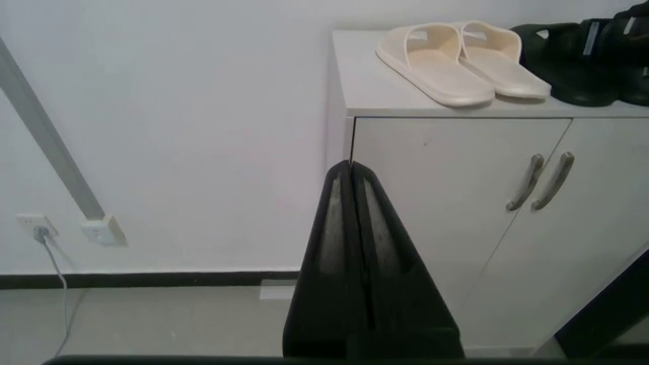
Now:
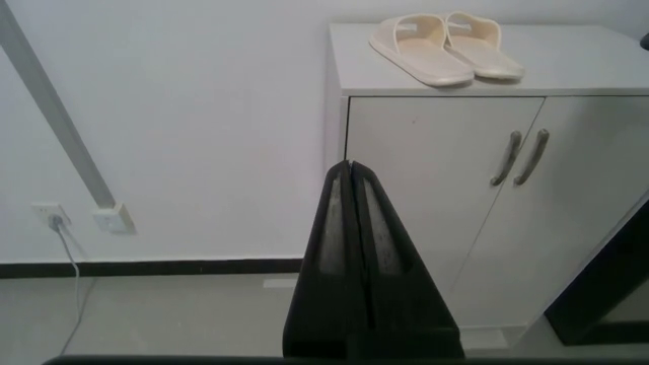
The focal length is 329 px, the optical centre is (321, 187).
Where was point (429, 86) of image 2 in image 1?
[444, 106]
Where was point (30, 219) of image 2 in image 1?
[14, 230]
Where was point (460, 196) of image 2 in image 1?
[473, 221]
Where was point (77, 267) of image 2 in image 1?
[64, 278]
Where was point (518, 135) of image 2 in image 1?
[540, 158]
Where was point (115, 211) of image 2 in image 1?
[104, 223]
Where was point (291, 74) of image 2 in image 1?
[290, 83]
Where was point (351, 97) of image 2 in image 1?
[357, 118]
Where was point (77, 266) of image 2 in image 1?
[64, 277]
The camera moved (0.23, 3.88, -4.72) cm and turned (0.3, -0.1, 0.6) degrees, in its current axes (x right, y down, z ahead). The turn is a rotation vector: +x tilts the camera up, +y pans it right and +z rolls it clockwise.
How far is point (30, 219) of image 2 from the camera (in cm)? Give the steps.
Match in image 1: (14, 230)
Lens distortion: small
Corrected for the turn = (14, 230) rotated by (-0.3, 0.1, -0.6) degrees = (15, 235)
Shift in y = 235 - 219 = 16 px
Pixels from centre = 235 - 187 = 48 px
Depth = (focal length · move down - pixels from centre · move ahead) / shift = (329 · 3.88 - 48 · (-4.72)) / 16 = (1276.52 - (-226.56)) / 16 = 1503.08 / 16 = 93.9 cm
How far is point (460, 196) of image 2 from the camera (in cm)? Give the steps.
Match in image 1: (473, 221)
Lens distortion: small
Corrected for the turn = (473, 221) rotated by (-0.3, 0.1, -0.6) degrees = (474, 221)
Shift in y = 221 - 196 = 25 px
Pixels from centre = 221 - 187 = 34 px
Depth = (focal length · move down - pixels from centre · move ahead) / shift = (329 · 3.88 - 34 · (-4.72)) / 25 = (1276.52 - (-160.48)) / 25 = 1437 / 25 = 57.5 cm
